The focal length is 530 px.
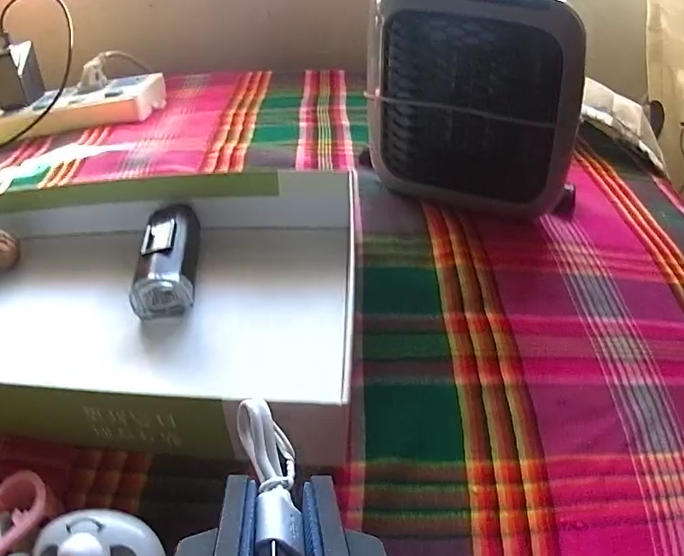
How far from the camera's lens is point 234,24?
1.875 ft

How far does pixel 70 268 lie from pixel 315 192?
0.14m

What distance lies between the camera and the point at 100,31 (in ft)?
1.88

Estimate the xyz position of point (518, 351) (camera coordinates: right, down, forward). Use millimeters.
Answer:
(77, 29, 216)

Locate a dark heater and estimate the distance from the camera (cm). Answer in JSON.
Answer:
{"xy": [478, 99], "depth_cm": 25.6}

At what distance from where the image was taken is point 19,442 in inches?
6.78

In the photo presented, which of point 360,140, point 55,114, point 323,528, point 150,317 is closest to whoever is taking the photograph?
point 323,528

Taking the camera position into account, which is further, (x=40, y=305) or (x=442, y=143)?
(x=442, y=143)

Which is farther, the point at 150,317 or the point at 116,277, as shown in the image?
the point at 116,277

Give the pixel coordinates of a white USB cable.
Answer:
[267, 449]

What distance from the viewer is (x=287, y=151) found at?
36.9cm

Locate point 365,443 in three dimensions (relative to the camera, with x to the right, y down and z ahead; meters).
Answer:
(0.009, 0.058, 0.179)

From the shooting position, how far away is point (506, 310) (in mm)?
238

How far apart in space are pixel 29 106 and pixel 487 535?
537 millimetres

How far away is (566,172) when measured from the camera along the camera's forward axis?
0.27 m

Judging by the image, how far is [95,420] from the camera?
160 millimetres

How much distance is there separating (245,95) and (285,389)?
1.202 ft

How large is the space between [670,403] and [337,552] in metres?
0.18

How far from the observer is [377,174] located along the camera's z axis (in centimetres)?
31.5
